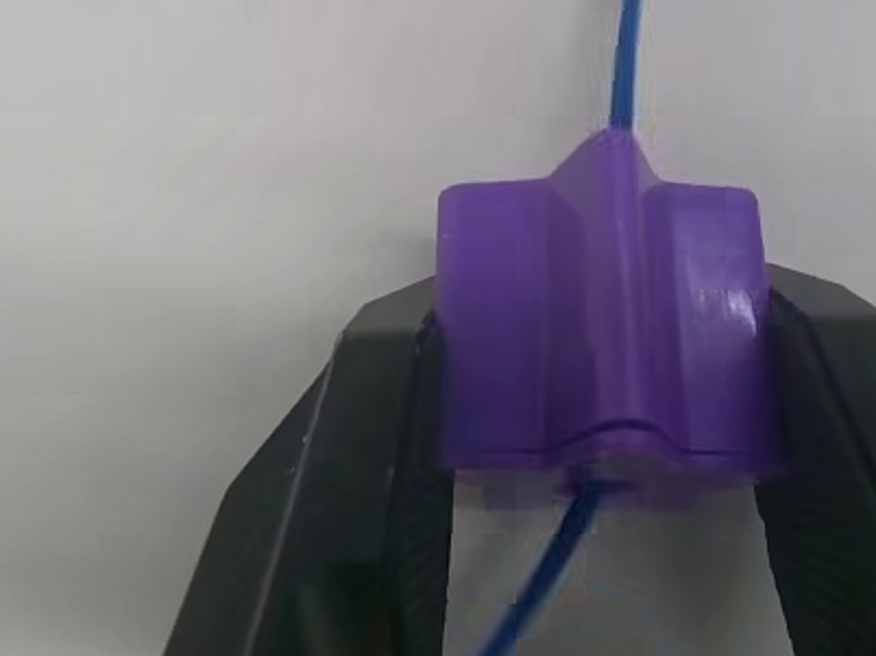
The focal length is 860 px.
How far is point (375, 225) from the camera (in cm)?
10.7
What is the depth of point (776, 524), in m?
0.08
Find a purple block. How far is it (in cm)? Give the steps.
Position in the image: (600, 297)
Opposite edges: (441, 324), (766, 310)
Apparent span = √((766 − 441)² + (324 − 310)²) = 325 px
True span ≈ 3.1 cm
Distance from the camera = focal length × true span ÷ apparent span = 860 × 3.1 ÷ 325 = 8.2 cm
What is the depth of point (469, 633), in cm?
8.7
